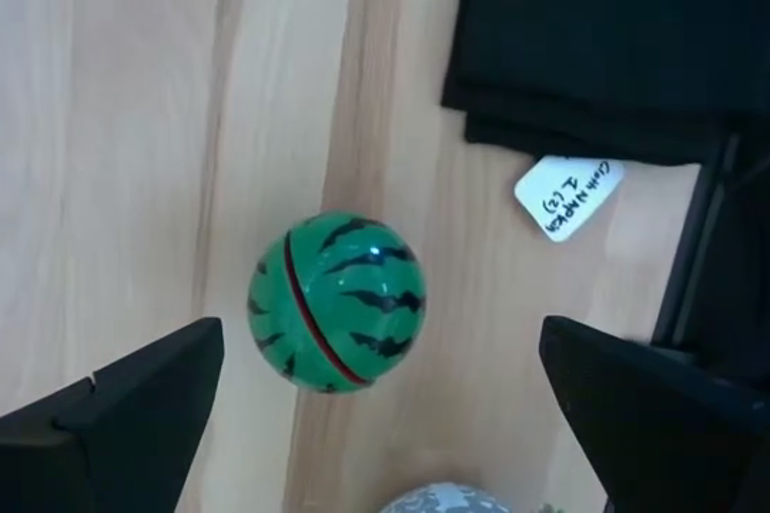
Which way, left or right, would the white tag located at (566,184) travel in the picture if someone kicked it straight away from the green ball located at (335,287)?
right

Pushing the white tag located at (566,184) over toward the green ball located at (335,287): left or right, camera view?
left

Sweeping upward from the bottom border of the picture, would the white tag located at (566,184) be reached after the green ball located at (335,287)?
yes

Would a line sliding down from the top of the photo reach the green ball located at (335,287) before the white tag located at (566,184)?
no

